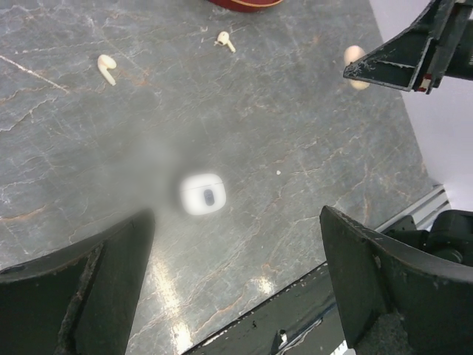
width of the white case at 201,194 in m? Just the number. 0.052
